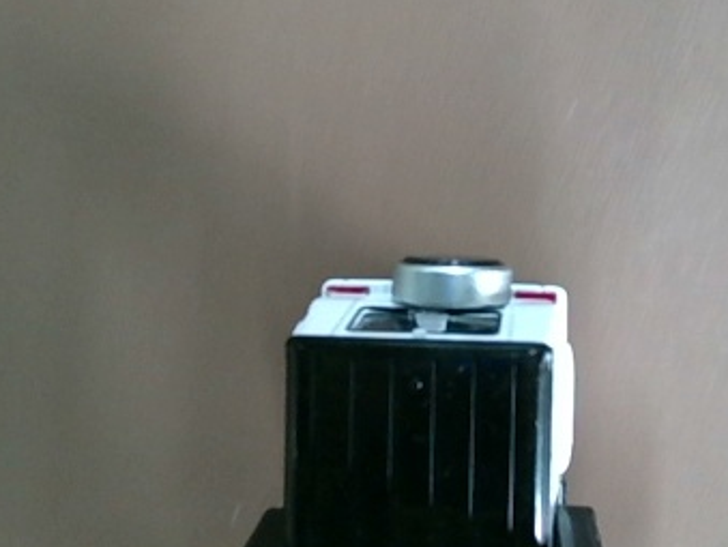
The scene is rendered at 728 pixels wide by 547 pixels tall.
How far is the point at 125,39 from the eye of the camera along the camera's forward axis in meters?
0.19

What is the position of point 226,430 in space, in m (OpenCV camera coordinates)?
(-0.029, 0.034, 0.189)

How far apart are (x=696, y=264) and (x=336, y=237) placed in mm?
77

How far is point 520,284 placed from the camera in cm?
17.5

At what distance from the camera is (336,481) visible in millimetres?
129

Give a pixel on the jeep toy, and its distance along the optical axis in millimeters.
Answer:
(424, 485), 126 millimeters

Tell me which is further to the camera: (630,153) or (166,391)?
(166,391)

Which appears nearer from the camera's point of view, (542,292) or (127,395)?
(542,292)

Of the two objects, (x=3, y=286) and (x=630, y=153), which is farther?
(x=3, y=286)

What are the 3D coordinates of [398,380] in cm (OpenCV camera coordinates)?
(0.5, 1.6, 12.6)

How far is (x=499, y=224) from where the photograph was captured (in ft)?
0.57

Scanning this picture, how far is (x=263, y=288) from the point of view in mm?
185

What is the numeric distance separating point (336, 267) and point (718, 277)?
8.1cm

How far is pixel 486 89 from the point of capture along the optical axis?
0.17 meters

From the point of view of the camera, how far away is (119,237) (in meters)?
0.19

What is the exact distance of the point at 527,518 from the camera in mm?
124

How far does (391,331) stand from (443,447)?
19 mm

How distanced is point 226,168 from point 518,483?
9.7cm
